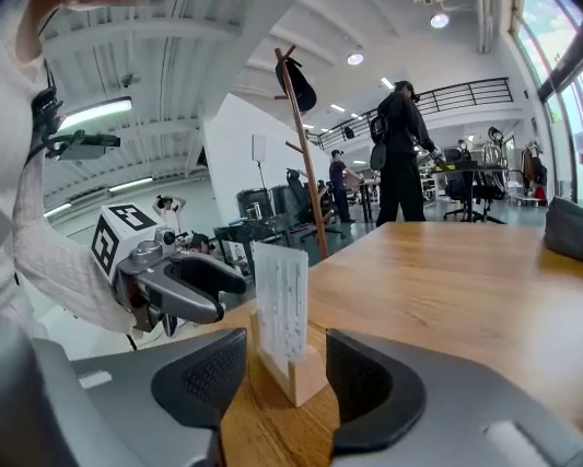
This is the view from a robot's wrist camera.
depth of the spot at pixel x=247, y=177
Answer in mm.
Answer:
2996mm
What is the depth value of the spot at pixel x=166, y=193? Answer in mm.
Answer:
3930mm
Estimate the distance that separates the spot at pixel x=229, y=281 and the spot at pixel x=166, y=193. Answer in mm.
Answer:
5188mm
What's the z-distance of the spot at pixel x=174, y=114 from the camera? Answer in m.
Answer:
2.181m
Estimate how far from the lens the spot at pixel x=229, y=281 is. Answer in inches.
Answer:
8.0in
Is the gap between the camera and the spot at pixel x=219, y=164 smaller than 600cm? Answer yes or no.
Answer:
Yes
